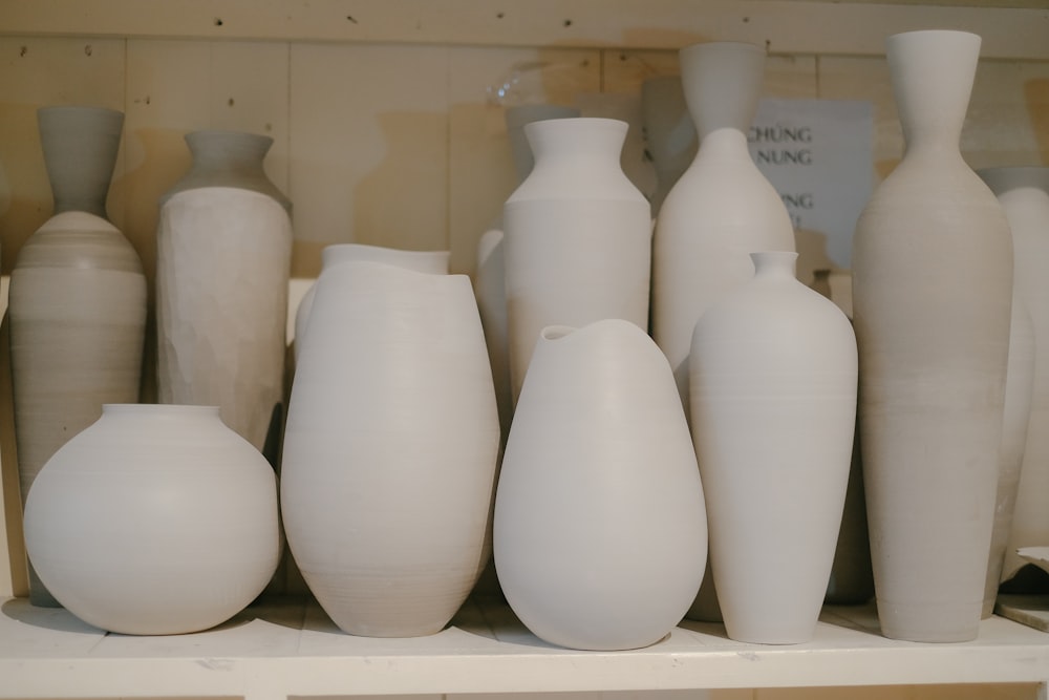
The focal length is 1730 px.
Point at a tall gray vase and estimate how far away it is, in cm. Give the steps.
Location: (71, 300)
Edges: (46, 602), (92, 107)
Size in the image = sqrt((92 - 46)^2 + (602 - 107)^2) = 497 px
Physical size ≈ 37.9 cm
Distance = focal length * physical size / size in the image = 1730 * 37.9 / 497 = 131.9 cm
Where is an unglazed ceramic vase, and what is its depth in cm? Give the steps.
Location: (933, 350)
Edges: (928, 639), (933, 30)
Size in the image = sqrt((933 - 928)^2 + (639 - 30)^2) = 609 px
Physical size ≈ 42.1 cm
Distance = focal length * physical size / size in the image = 1730 * 42.1 / 609 = 119.6 cm
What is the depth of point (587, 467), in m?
1.14
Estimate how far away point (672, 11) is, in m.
1.46
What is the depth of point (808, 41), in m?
1.47
